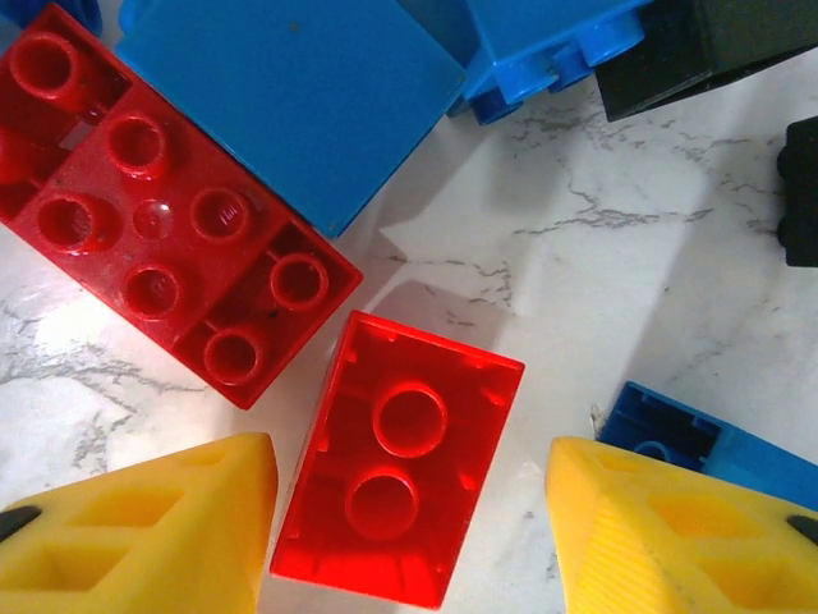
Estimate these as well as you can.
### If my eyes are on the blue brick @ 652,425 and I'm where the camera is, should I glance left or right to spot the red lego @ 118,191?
Left.

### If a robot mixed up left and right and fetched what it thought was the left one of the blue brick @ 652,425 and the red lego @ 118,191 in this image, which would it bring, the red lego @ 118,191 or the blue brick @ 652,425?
The blue brick.

